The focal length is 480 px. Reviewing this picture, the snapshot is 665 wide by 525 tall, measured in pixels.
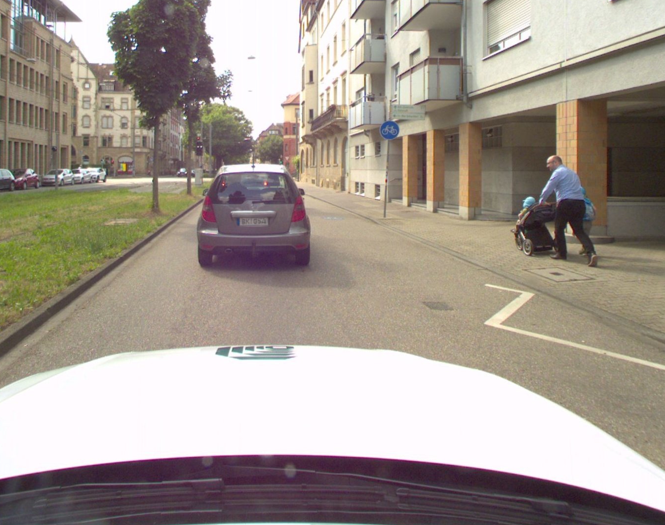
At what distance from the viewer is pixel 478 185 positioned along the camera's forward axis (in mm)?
14595

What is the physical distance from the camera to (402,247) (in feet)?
32.6

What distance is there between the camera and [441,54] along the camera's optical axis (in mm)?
16593

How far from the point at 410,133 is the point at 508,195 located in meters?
5.24

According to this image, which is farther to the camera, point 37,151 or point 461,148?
point 37,151

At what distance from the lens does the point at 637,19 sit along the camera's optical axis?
8.25 meters

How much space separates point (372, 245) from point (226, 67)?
15.3m

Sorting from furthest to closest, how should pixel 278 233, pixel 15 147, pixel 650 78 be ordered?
pixel 15 147 → pixel 650 78 → pixel 278 233

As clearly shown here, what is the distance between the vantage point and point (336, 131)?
3233 cm

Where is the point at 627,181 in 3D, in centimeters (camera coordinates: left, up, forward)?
(-835, 245, 1541)

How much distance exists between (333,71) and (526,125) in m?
22.1

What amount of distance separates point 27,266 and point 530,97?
35.2 feet

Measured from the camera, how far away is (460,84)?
46.5 ft

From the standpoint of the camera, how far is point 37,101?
128 feet

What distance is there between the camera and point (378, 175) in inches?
926

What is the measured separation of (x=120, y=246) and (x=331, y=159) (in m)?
28.5

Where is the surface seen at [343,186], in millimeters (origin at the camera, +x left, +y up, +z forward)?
(-607, 4997, 32368)

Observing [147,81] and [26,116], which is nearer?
[147,81]

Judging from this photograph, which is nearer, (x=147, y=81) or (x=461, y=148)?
(x=147, y=81)

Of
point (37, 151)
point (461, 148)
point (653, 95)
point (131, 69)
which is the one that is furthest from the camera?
point (37, 151)

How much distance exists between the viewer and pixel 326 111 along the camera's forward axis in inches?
1267

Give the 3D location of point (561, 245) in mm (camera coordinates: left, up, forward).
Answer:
(-3650, 345, 8750)

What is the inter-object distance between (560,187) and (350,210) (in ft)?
33.3
